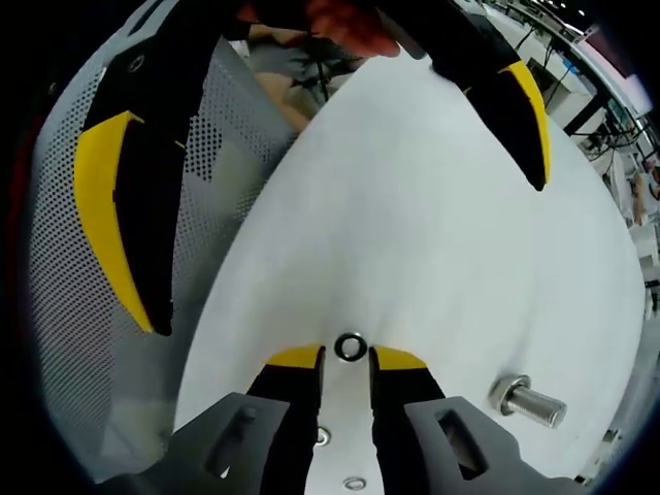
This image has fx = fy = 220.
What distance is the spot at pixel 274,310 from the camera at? Roughly 5.2 inches
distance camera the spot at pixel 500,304 Roughly 5.0 inches
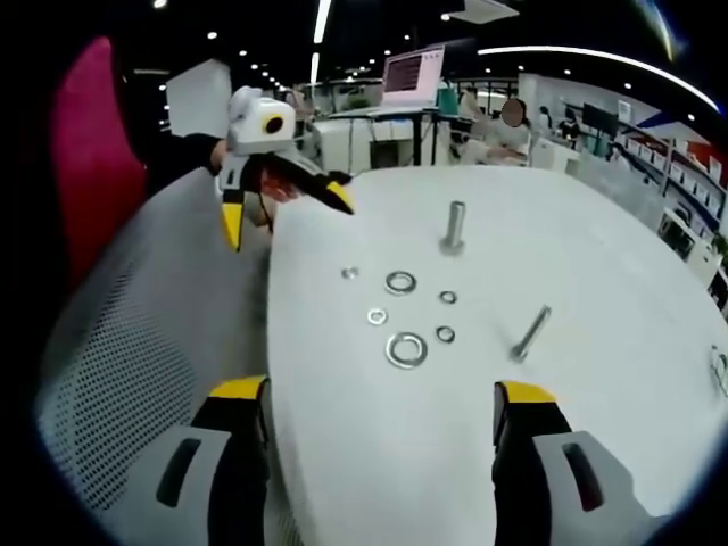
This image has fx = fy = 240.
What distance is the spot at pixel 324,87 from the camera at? Roughly 130.8 inches
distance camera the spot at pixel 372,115 Roughly 22.6 inches
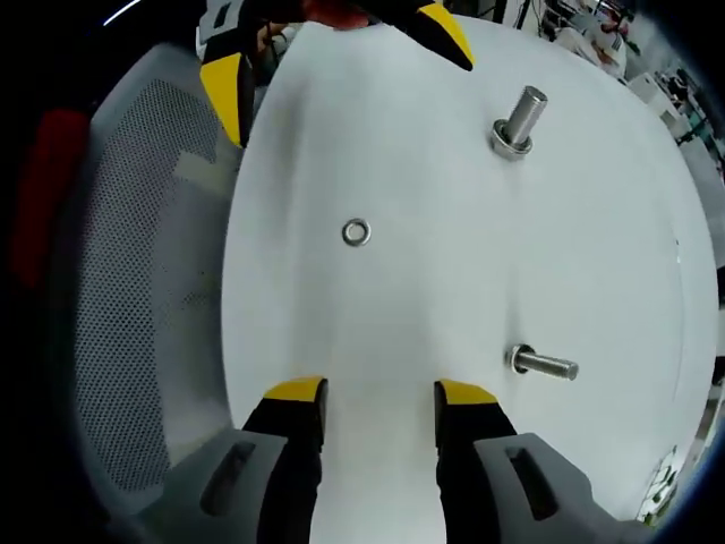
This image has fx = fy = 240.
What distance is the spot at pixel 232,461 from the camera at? Roughly 1.8 inches
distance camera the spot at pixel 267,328 Roughly 6.1 inches
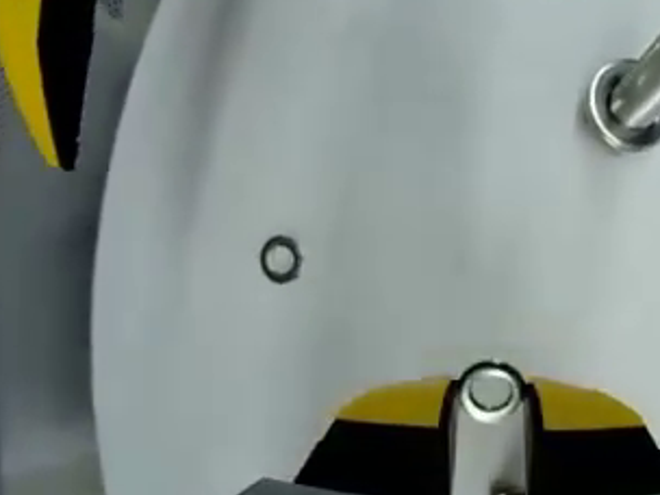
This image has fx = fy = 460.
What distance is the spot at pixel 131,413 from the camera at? Roughly 8.5 inches
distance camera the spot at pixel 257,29 Roughly 7.9 inches
